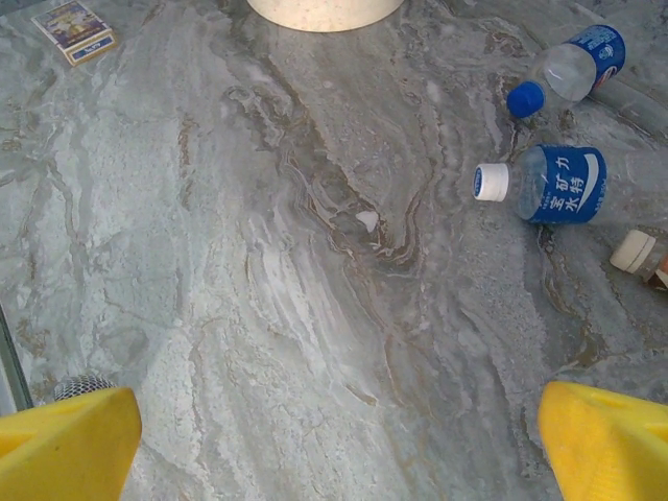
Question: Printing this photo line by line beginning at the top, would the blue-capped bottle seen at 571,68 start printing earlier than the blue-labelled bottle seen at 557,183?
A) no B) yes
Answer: B)

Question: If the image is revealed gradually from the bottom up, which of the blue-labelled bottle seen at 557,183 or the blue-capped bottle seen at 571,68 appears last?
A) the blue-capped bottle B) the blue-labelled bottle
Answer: A)

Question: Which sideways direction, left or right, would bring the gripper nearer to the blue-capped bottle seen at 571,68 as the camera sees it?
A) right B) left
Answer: A)

